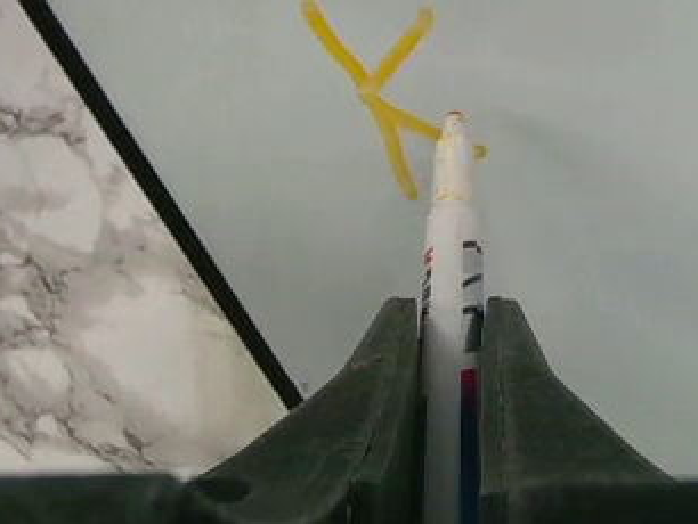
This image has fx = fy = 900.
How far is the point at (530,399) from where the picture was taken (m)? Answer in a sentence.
The camera is separated from the point at (530,399) by 0.10 metres.
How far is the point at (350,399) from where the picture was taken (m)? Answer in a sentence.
The camera is separated from the point at (350,399) by 0.10 metres.
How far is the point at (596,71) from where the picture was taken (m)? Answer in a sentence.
The camera is separated from the point at (596,71) by 0.18 metres.
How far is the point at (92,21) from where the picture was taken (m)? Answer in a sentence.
The camera is separated from the point at (92,21) by 0.21 metres.
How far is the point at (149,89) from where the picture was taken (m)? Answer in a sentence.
The camera is separated from the point at (149,89) by 0.21 metres.
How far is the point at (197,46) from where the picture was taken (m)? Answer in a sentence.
The camera is separated from the point at (197,46) by 0.20 metres.
